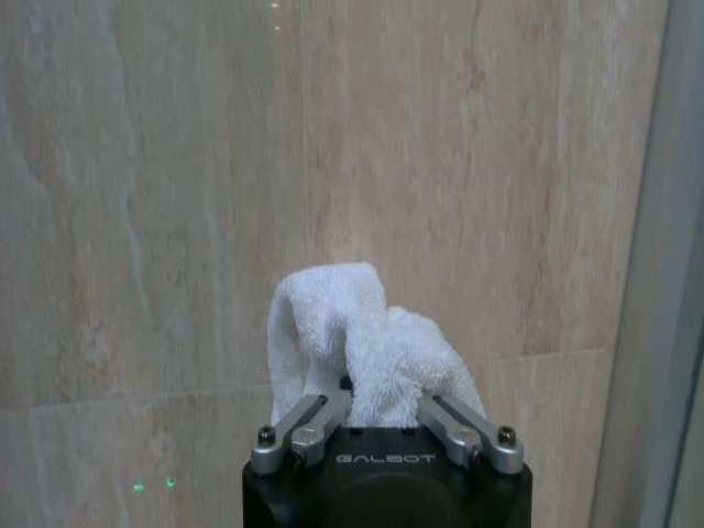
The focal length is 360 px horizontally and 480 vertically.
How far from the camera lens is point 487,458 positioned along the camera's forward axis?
0.431 ft

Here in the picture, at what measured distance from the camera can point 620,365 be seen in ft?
0.931

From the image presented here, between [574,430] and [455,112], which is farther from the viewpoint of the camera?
[574,430]

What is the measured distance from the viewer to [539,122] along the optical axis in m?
0.247

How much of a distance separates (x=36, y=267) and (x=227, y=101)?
144mm

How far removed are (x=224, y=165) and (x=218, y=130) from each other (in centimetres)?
1.6

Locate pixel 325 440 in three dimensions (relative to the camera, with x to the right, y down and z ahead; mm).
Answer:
(-12, 52, 142)

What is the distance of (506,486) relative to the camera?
0.120 meters

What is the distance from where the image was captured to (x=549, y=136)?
0.250m

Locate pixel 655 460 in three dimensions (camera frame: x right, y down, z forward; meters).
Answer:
(0.226, 0.110, 0.265)

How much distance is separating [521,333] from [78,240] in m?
0.312

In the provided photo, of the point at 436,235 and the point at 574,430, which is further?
the point at 574,430

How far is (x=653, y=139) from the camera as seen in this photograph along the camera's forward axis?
25.2 cm

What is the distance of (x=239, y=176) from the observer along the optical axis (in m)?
0.228

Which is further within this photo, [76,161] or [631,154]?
[631,154]

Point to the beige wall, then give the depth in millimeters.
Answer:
[164,198], 224 millimeters

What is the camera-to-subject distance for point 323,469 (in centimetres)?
12.8

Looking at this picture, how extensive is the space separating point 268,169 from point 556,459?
292mm
